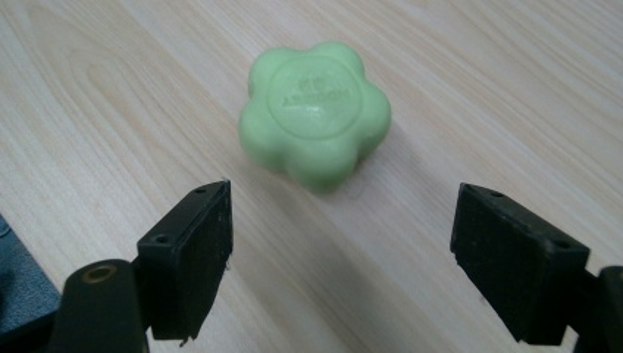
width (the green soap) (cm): 6.2
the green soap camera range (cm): 12.8
